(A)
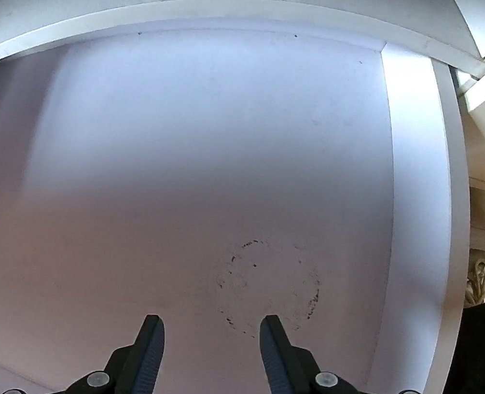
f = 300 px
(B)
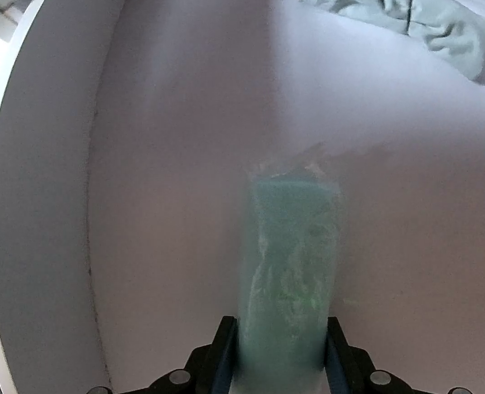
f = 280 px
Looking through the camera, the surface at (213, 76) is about 13 cm away.
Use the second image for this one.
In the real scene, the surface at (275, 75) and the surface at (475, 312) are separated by 17 cm, point to point.
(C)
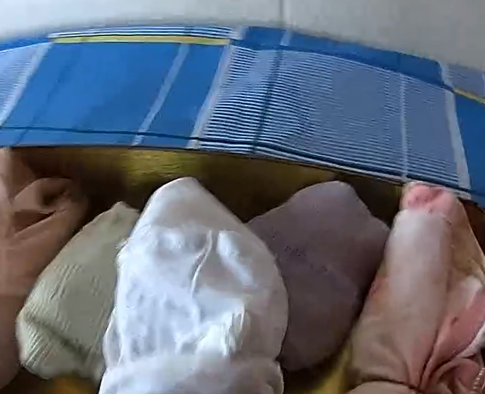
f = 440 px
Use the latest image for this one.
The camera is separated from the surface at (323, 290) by 17 cm.
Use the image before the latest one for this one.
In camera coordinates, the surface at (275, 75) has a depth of 13 cm.
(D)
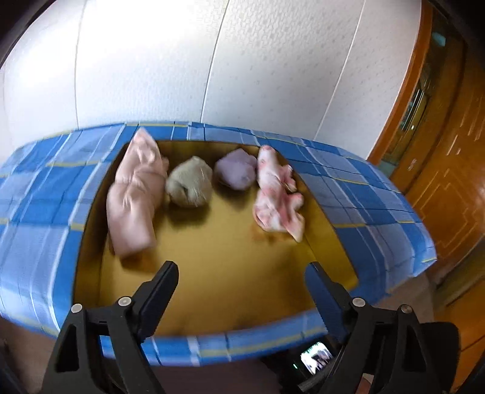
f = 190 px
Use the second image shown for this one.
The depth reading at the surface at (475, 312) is 10 cm.
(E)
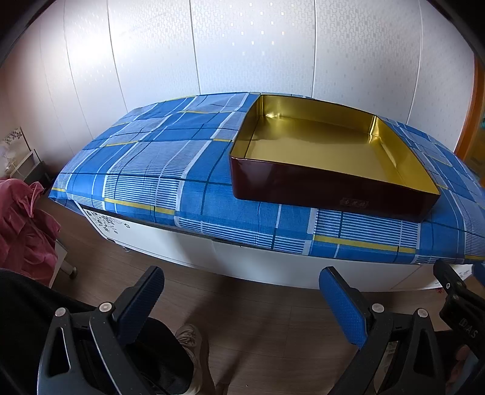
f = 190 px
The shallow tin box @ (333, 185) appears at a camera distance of 17 cm.
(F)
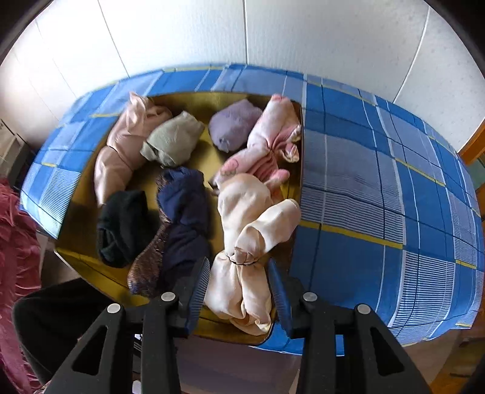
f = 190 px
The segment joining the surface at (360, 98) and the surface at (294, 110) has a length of 25 cm.
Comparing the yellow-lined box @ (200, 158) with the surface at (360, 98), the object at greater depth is the surface at (360, 98).
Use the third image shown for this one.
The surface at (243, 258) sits 13 cm from the camera.
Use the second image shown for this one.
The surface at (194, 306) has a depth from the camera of 12 cm.
